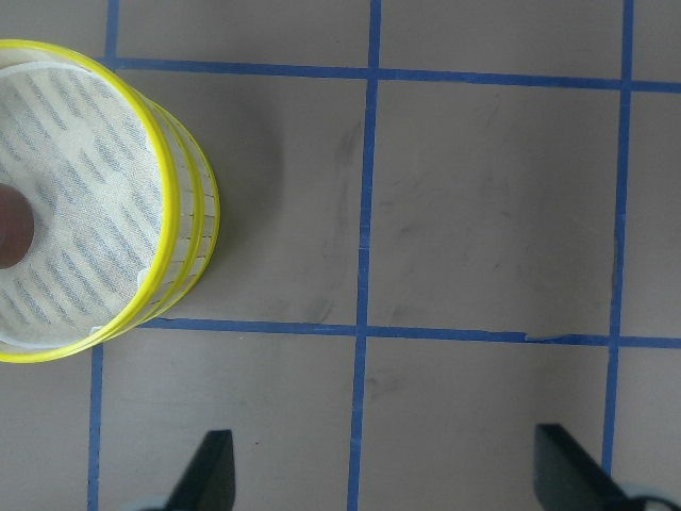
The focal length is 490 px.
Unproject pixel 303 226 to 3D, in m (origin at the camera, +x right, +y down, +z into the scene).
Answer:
(-0.040, -0.024, 0.454)

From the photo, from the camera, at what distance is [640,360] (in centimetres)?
45.9

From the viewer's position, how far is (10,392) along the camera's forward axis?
456 millimetres

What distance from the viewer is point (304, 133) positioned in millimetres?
452

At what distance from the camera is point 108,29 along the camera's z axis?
0.448 m

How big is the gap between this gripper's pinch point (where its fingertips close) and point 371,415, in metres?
0.313

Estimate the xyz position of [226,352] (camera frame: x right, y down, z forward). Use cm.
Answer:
(-11.2, 9.3, 45.6)

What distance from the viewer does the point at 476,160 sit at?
0.453 meters

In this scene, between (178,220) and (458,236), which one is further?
(458,236)

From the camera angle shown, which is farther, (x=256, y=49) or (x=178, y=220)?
(x=256, y=49)

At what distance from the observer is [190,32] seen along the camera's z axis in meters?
0.448

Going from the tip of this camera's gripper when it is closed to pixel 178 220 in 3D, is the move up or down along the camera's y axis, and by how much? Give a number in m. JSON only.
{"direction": "up", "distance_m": 0.082}

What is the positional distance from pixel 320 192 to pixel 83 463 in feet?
1.107

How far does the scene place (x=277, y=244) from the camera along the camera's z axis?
45.4cm

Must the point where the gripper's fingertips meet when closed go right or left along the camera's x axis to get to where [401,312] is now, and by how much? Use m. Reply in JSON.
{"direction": "right", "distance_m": 0.040}

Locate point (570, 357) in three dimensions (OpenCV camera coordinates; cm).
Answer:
(20.9, 9.8, 45.8)

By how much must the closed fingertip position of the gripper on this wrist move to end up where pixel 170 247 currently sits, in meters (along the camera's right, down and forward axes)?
(-0.131, -0.063, 0.177)

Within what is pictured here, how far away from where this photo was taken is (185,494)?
110 millimetres

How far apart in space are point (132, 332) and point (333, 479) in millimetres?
232

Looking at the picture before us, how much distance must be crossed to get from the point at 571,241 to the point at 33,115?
0.461 meters

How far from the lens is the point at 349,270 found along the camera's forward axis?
17.92 inches

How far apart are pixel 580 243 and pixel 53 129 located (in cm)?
45.3

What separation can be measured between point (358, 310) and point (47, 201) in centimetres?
26.7

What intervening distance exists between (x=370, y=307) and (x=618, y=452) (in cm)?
27.2

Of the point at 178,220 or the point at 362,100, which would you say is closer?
the point at 178,220
